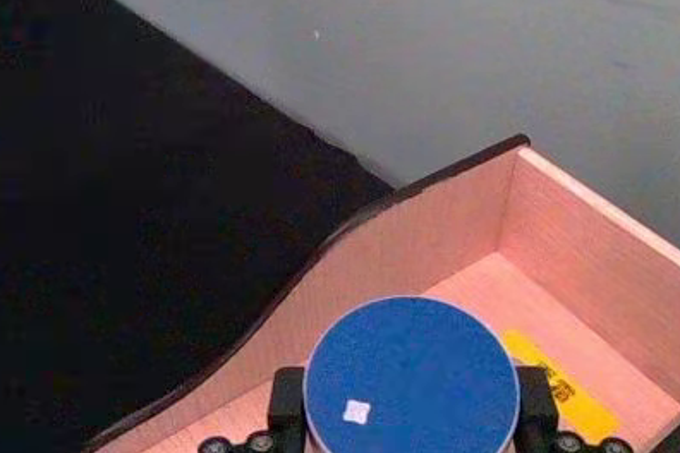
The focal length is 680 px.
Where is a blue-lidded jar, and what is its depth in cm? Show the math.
Location: (412, 393)
Edge pixels: (304, 395), (519, 395)
Apparent span = 519 - 304 = 215 px
Actual span: about 4.6 cm
Distance from the camera = focal length * actual span / apparent span = 680 * 4.6 / 215 = 14.5 cm
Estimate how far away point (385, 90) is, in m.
0.42
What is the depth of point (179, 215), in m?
0.42
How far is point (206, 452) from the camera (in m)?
0.14
